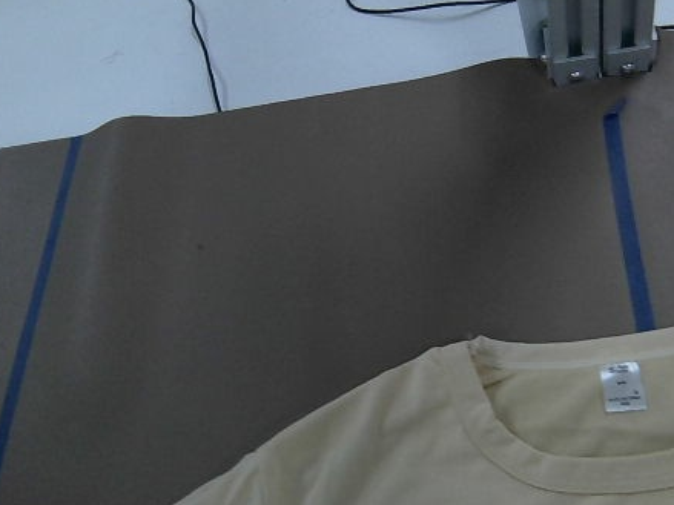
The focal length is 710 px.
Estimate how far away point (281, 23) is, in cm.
72.0
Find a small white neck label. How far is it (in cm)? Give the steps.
Location: (619, 376)
Endpoints: (619, 362), (626, 411)
Size in pixels = √((626 - 619)² + (411 - 362)²) = 49 px
True size ≈ 2.6 cm
Distance = focal length · true size / size in pixels = 710 · 2.6 / 49 = 37.7 cm
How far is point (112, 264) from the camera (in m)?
0.491
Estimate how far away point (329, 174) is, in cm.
48.5
